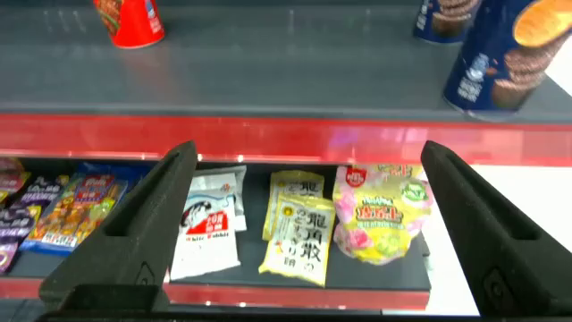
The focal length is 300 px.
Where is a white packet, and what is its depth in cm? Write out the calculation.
Position in the image: (206, 249)
Opposite edges: (200, 176), (205, 273)
Size in pixels = √((205 − 200)² + (273 − 176)²) = 97 px
Actual size ≈ 21.0 cm
Distance from the camera = focal length × actual size / size in pixels = 300 × 21.0 / 97 = 64.9 cm
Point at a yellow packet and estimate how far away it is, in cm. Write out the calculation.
Position in the image: (298, 244)
Opposite edges: (291, 277), (308, 197)
Size in pixels = √((308 − 291)² + (277 − 197)²) = 82 px
Actual size ≈ 17.9 cm
Distance from the camera = focal length × actual size / size in pixels = 300 × 17.9 / 82 = 65.5 cm
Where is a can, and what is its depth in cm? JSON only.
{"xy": [130, 16], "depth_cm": 33.7}
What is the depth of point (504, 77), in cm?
22.7
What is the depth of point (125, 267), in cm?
7.0
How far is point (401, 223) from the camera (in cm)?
52.4
